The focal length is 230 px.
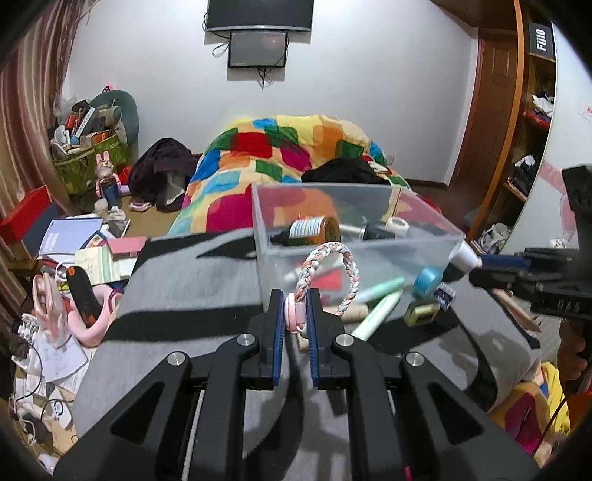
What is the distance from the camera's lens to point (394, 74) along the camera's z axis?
4.618ft

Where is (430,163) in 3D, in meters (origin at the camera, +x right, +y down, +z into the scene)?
(1.441, -0.828, 2.043)

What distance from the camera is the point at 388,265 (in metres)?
0.227

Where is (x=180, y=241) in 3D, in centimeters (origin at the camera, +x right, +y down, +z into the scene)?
(-17.3, 0.1, 31.0)

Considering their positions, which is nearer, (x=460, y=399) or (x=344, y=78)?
(x=460, y=399)

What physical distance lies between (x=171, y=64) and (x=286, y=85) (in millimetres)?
907

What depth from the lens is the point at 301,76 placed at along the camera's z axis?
1.380m

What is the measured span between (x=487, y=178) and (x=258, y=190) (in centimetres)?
228.2

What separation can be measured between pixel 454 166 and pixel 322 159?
2042mm

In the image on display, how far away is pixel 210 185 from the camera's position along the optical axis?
66.7cm

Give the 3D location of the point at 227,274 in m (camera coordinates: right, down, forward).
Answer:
(-0.079, 0.040, 0.256)

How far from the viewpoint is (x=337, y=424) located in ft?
0.416

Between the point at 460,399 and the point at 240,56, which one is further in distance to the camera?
the point at 240,56

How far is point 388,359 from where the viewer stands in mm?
67

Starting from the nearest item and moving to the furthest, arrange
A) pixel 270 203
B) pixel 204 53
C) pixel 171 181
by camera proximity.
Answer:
pixel 270 203, pixel 171 181, pixel 204 53

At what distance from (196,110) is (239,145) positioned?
1030 millimetres

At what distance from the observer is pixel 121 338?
158mm

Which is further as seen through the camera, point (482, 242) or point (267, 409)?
point (482, 242)

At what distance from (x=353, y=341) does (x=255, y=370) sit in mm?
34

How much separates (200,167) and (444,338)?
84.8cm

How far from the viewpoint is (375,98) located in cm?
155.4

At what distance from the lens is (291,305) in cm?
11.2

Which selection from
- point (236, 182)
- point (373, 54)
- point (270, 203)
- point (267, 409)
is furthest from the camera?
point (373, 54)
